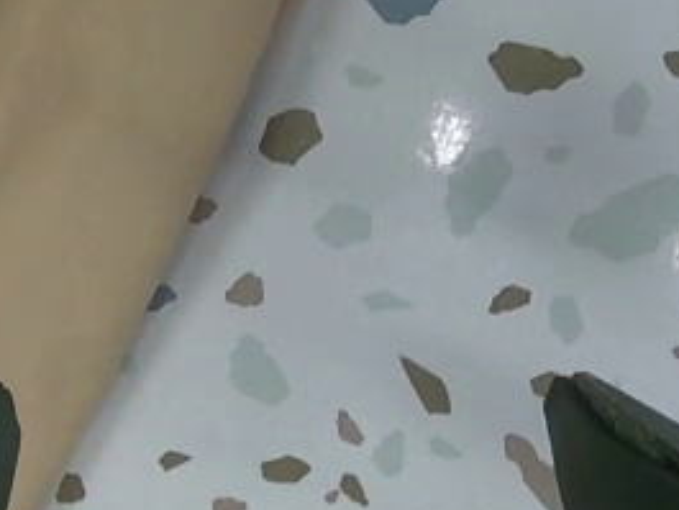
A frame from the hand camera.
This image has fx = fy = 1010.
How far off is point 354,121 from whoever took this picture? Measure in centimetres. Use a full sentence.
Judging by eye, point 354,121 is 23.2 centimetres from the camera.
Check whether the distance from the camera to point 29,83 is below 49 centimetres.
Yes
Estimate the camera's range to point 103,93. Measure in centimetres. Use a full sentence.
The camera sees point 103,93 at a depth of 24.0 centimetres.
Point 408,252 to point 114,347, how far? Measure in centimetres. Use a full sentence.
The segment joining point 408,252 and point 114,347 has a length of 8.4 centimetres.
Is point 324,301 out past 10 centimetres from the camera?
Yes
